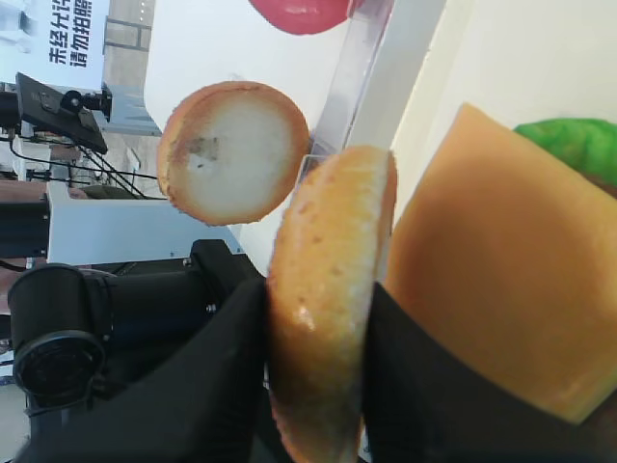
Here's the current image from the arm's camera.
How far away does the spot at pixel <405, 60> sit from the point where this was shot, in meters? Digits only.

0.234

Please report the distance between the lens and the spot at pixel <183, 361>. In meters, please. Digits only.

0.081

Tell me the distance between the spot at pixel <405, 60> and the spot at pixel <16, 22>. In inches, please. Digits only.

101.8

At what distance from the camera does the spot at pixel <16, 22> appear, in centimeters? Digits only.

222.2

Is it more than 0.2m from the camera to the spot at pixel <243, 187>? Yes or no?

Yes

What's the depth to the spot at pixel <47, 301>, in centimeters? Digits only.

37.9

